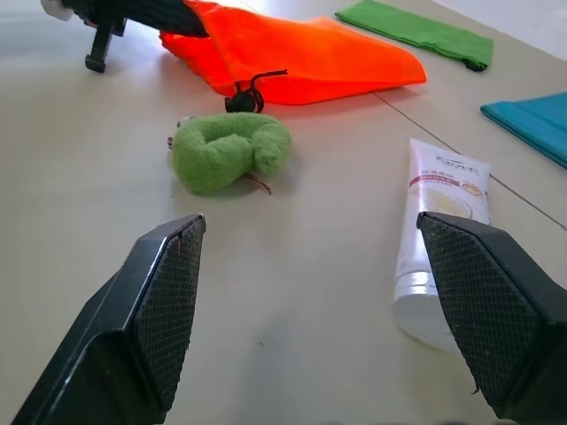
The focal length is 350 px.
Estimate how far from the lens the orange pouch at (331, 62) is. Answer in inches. Roughly 12 in.
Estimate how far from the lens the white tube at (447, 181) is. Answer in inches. Roughly 9 in.
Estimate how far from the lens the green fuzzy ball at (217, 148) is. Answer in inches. Roughly 8 in.
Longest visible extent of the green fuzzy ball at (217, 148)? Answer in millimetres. Estimated 71 mm.
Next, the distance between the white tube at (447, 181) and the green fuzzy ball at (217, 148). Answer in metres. The distance is about 0.15 m.
